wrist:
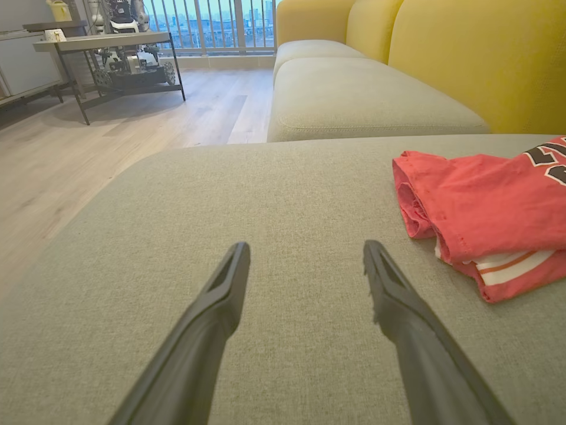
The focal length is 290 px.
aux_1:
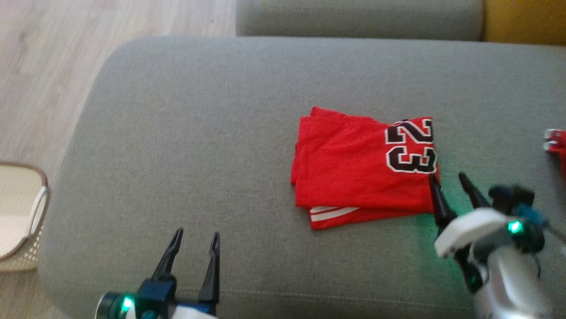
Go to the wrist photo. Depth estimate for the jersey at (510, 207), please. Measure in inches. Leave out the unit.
9.5

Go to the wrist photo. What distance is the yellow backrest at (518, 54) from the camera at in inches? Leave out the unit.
25.7

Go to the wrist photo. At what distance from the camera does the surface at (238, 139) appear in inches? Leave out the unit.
62.9

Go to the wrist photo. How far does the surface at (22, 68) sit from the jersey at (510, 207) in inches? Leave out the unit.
109.7

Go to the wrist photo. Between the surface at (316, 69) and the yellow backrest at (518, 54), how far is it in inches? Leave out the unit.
27.3

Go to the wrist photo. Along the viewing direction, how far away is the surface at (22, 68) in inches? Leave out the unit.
78.5

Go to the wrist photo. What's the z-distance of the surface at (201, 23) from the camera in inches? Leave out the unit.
136.0

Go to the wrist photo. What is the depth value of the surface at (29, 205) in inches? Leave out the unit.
43.5

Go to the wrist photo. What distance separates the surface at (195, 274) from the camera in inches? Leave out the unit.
9.7

